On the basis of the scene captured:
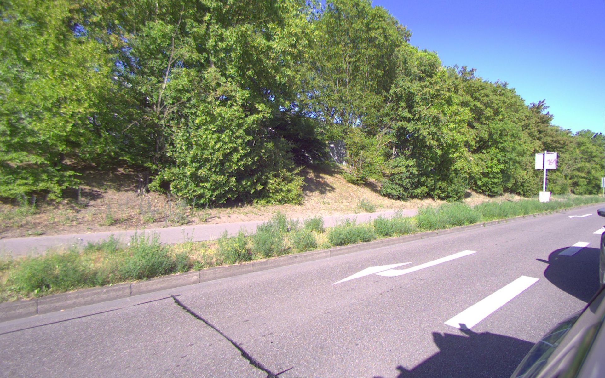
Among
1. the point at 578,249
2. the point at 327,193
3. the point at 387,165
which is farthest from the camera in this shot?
the point at 387,165

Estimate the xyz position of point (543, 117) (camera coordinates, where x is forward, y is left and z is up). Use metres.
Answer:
(37.40, -29.28, 7.78)

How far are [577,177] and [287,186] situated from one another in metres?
66.9

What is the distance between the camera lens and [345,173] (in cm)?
1874

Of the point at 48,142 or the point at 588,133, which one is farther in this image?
the point at 588,133

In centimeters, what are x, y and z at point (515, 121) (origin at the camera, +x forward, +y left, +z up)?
(2798, -1946, 553)

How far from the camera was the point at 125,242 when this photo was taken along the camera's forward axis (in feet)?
20.3

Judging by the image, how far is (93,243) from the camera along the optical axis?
568 centimetres

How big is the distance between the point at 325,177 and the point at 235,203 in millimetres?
7372

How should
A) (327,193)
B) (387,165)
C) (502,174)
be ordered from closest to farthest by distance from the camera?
(327,193) → (387,165) → (502,174)

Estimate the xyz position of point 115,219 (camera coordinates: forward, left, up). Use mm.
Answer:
(8312, 4867, -874)

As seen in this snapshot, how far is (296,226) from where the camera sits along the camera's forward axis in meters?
8.61

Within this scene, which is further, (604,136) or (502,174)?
(604,136)

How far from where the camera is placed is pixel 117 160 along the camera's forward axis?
990cm

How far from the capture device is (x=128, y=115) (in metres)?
9.32

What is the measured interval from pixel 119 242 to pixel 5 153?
525 cm

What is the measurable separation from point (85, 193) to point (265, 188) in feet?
19.6

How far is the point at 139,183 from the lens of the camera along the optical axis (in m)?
10.3

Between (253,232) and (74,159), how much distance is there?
7.43 metres

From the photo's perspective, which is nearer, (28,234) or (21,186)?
(28,234)

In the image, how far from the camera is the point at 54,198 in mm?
8467

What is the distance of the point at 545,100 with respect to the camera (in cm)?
3814

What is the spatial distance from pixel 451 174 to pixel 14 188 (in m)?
21.8
